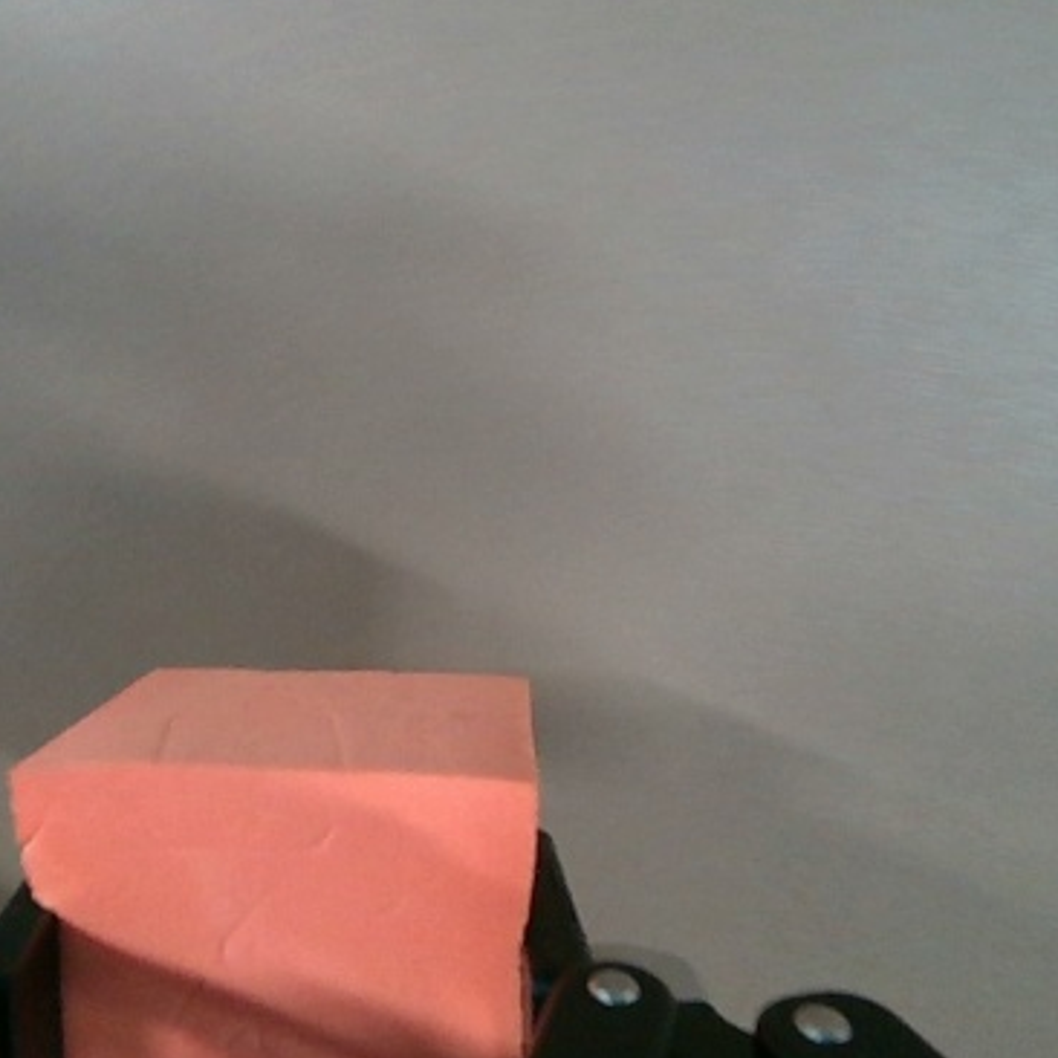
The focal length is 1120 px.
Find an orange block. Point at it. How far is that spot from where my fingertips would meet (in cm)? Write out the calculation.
Where the fingertips would meet: pixel (300, 880), depth ≈ 16.4 cm
Orange block: pixel (281, 859), depth ≈ 12.4 cm
Ahead = object depth - fingertip depth = 12.4 - 16.4 = -4.0 cm
Right of the fingertips ≈ 0.0 cm
Down from the fingertips ≈ -1.7 cm
Straight-line distance = √(ahead² + right² + down²) = √((-4.0)² + 0.0² + (-1.7)²) = 4.3 cm
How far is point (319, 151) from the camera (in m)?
0.22
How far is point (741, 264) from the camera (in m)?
0.21
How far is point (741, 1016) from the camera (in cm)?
23.9
